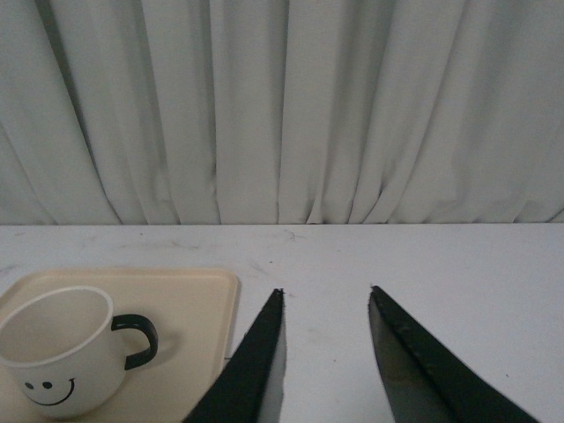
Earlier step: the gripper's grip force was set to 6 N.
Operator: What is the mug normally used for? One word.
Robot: Drinking
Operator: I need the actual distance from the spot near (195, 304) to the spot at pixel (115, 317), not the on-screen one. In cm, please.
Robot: ~14.7 cm
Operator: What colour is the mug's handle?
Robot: Black
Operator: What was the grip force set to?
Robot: 6 N
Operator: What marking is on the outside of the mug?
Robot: A smiley face
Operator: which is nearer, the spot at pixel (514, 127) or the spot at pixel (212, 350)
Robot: the spot at pixel (212, 350)
